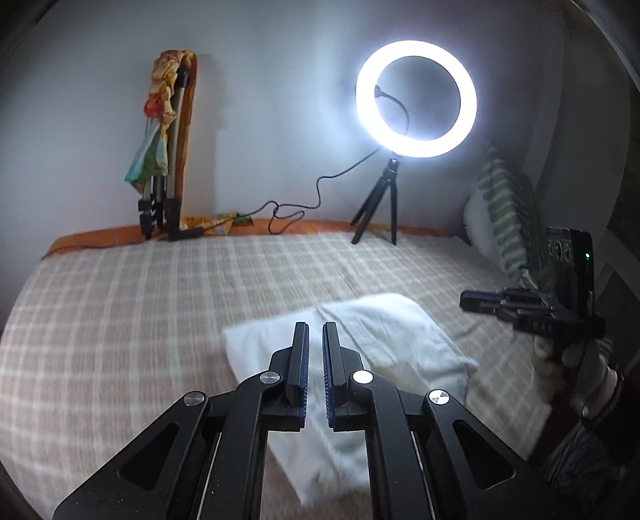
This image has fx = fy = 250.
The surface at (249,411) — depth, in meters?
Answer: 0.06 m
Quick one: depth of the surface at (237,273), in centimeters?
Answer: 32 cm
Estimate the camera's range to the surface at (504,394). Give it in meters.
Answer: 0.22 m
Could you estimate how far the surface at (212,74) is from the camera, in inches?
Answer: 11 in
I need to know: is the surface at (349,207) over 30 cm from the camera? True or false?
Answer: true
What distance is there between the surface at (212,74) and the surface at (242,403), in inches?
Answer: 17 in
